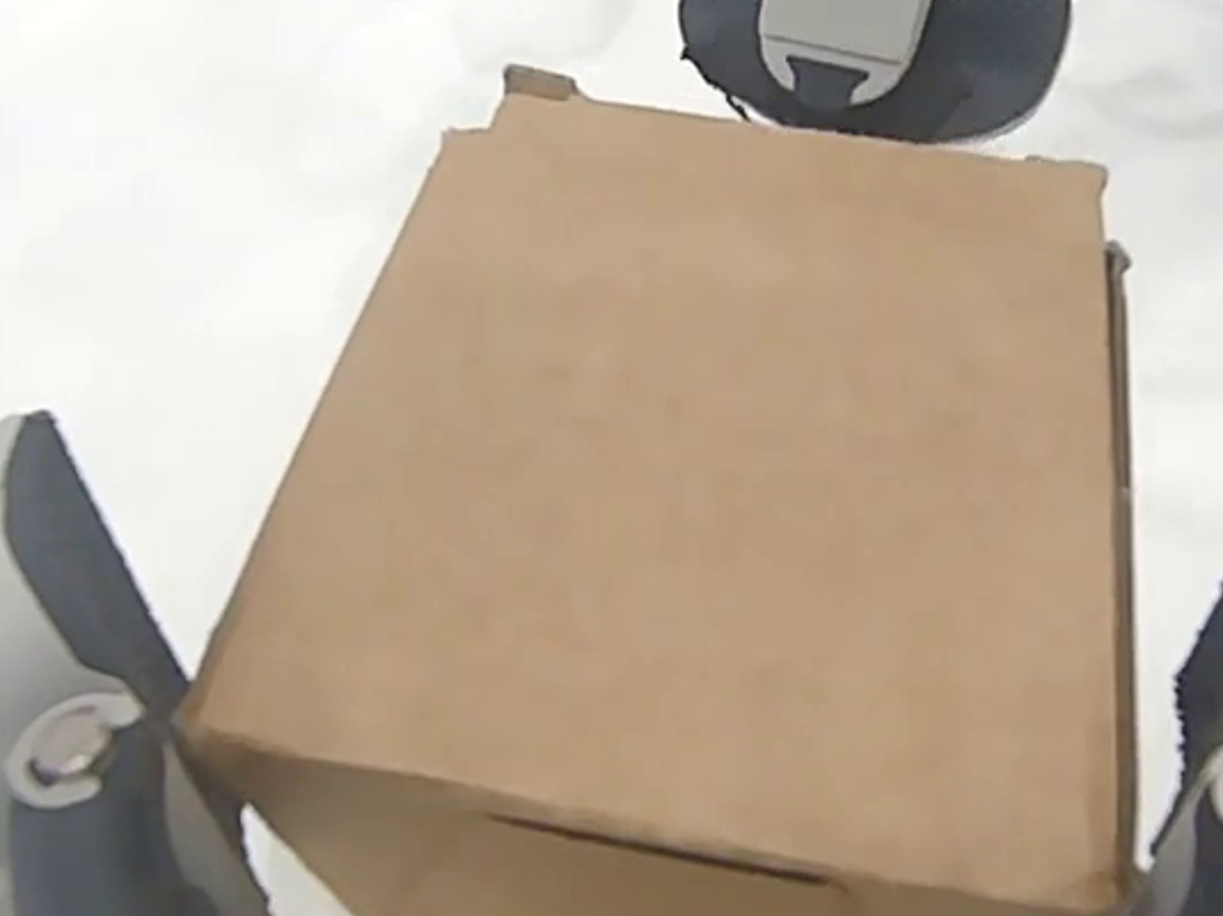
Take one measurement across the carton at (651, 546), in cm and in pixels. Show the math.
True size ≈ 8.0 cm
Edges: (280, 485), (1129, 626)
Size in the image = √((1129 - 280)² + (626 - 485)²) = 861 px
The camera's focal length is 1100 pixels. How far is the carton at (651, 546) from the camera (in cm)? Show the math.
Distance = focal length · true size / size in the image = 1100 · 8.0 / 861 = 10.2 cm
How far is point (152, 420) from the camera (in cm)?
20.6
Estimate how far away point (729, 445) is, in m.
0.107
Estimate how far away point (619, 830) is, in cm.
8.5
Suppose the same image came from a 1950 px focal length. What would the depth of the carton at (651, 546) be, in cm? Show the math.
Distance = focal length · true size / size in the image = 1950 · 8.0 / 861 = 18.1 cm
